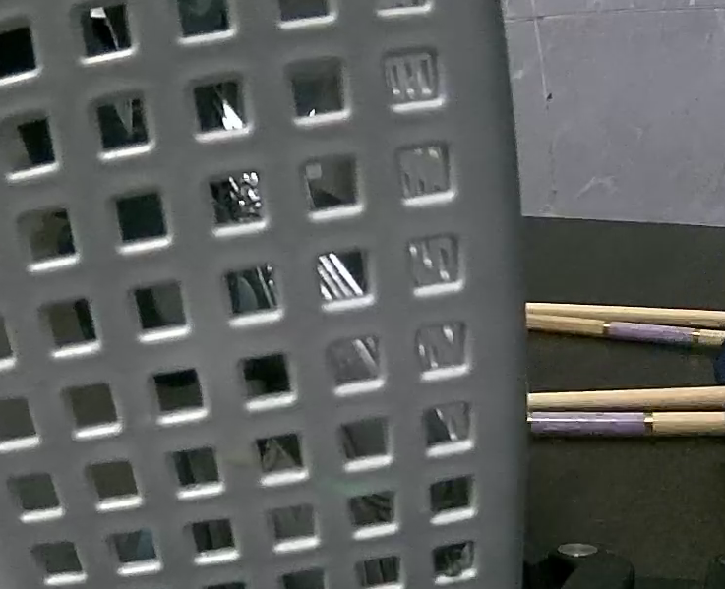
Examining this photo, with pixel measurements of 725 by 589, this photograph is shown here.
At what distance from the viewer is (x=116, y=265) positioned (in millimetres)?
77

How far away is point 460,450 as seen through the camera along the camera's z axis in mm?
94

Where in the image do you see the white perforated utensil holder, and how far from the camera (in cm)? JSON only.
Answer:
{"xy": [168, 252], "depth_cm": 7.8}

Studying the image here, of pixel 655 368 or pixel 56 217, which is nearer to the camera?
pixel 56 217

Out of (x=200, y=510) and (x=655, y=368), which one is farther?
(x=655, y=368)

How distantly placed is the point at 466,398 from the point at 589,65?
1.597ft

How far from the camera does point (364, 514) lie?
96 millimetres

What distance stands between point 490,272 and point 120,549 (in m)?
0.059

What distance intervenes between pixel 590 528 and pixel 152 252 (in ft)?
0.519

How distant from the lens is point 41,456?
0.080 meters

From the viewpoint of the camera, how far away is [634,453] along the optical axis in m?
0.223

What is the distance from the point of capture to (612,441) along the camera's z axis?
232mm

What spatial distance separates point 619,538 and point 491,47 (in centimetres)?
15.0

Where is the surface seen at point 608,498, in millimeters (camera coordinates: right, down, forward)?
(74, 59, 203)

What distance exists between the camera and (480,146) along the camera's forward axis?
8.4 centimetres

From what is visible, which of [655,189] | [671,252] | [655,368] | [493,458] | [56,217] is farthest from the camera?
[655,189]

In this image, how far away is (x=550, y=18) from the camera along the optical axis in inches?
20.35

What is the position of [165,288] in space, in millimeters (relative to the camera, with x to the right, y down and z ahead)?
(-22, -1, 81)
